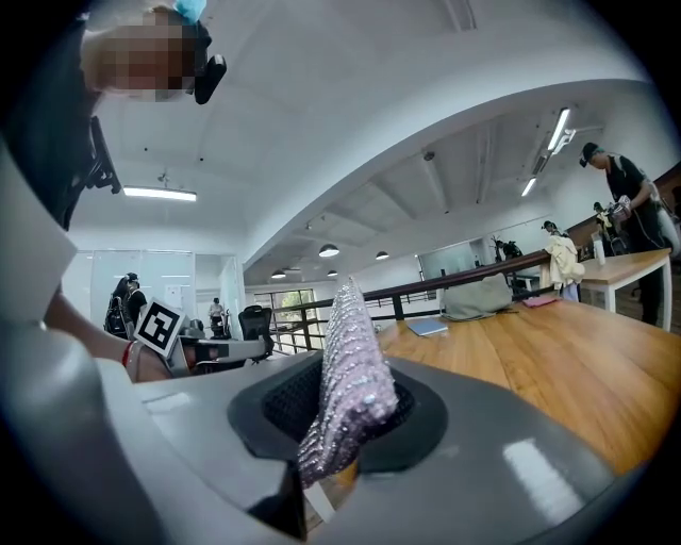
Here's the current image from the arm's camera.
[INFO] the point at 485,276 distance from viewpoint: 79 cm
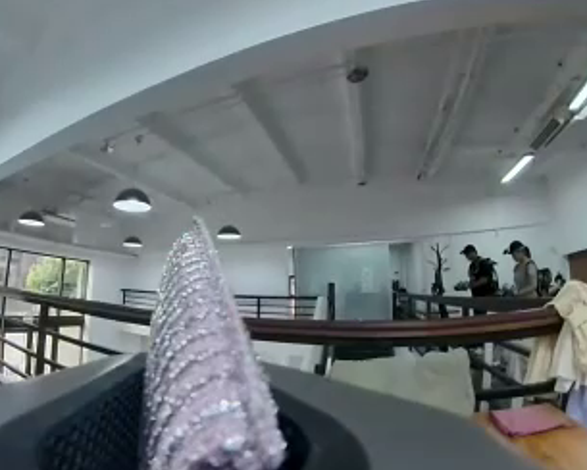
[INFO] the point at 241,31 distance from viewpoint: 123 cm
